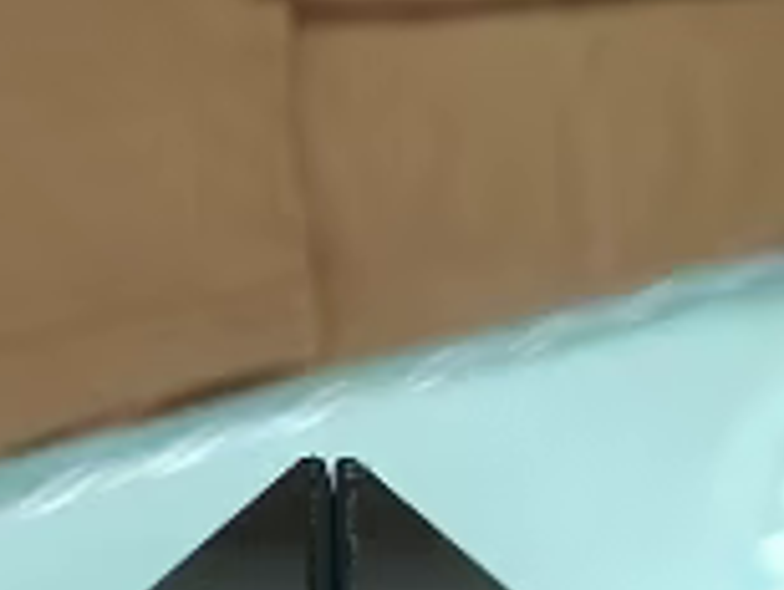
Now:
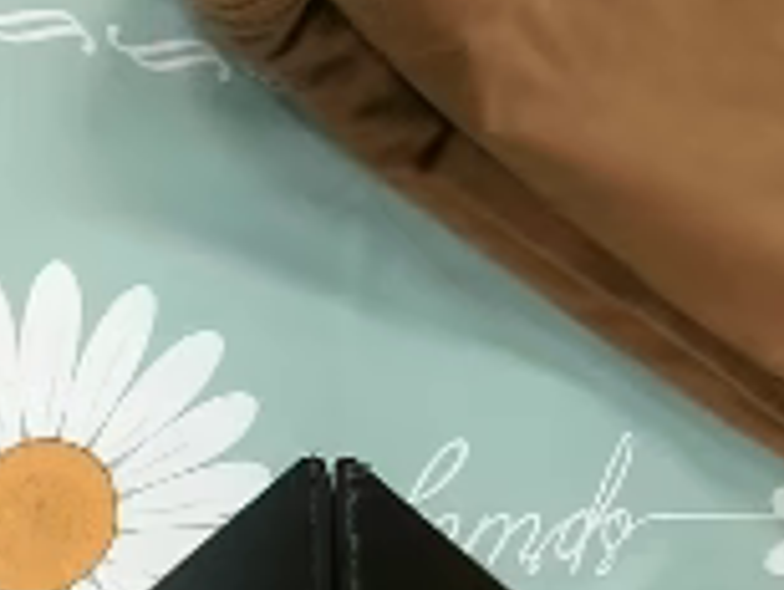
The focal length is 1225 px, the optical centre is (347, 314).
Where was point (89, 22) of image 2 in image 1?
out of view
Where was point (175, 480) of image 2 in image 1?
out of view
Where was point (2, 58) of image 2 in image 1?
out of view
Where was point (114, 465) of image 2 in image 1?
out of view
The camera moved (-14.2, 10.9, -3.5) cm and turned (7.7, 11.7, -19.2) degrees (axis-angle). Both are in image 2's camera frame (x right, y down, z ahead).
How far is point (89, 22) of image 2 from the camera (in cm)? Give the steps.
Same point in image 1: out of view, so can't triangulate
Depth by eye ~ 28.4 cm
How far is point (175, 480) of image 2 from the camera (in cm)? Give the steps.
Same point in image 1: out of view, so can't triangulate
Depth by eye ~ 30.3 cm
